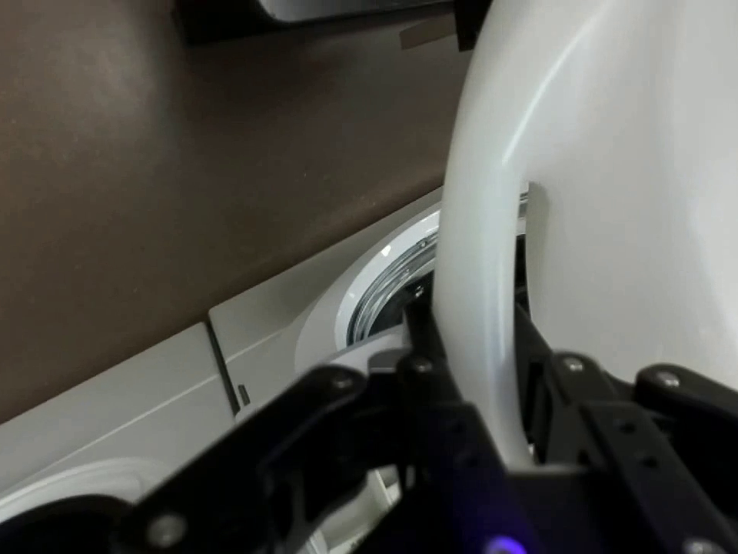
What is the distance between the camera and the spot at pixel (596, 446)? Maybe 9.4 cm.
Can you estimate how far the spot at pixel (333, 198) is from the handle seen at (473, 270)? Just about 96.7 cm.
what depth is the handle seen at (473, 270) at The depth is 14.6 cm.
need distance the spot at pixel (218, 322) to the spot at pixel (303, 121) It comes to 39.7 cm.
